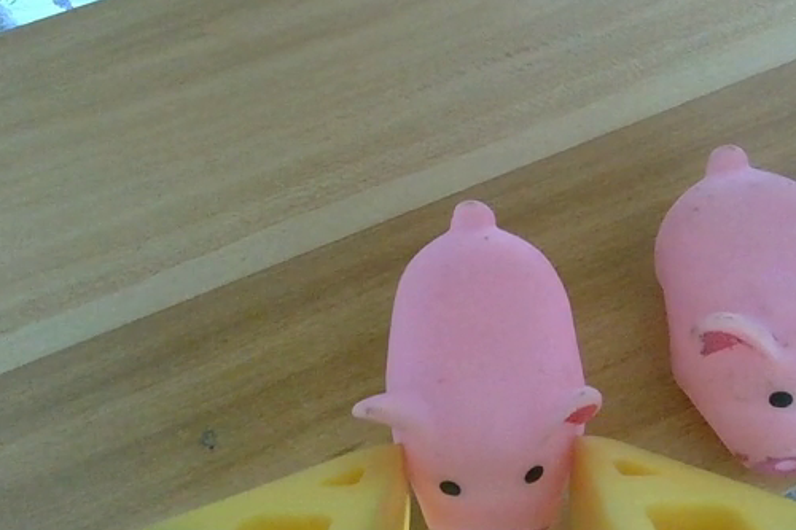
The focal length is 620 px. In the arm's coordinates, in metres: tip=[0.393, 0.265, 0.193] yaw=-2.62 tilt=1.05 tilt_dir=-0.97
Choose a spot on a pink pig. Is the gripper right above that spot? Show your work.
Pink pig: at (481, 355)
Spot straight below the gripper: (490, 471)
Error right in the image ~ 0.002 m
Error up in the image ~ 0.012 m
Image right, in the arm's axes = (cos(yaw), sin(yaw)) = (cos(-2.62), sin(-2.62)) = (-0.867, -0.498)
Image up, in the arm's axes = (-sin(yaw), cos(yaw)) = (0.498, -0.867)
Move = error right * image right + error up * image up = 0.002 * (-0.867, -0.498) + 0.012 * (0.498, -0.867) = (0.004, -0.011) m
Target = tip + move = (0.393, 0.265) + (0.004, -0.011) = (0.397, 0.254) m
Distance to move = sqrt(0.004**2 + (-0.011)**2) = 0.012 m
Lined up (within 0.02 m)? 0.012 < 0.02, so yes
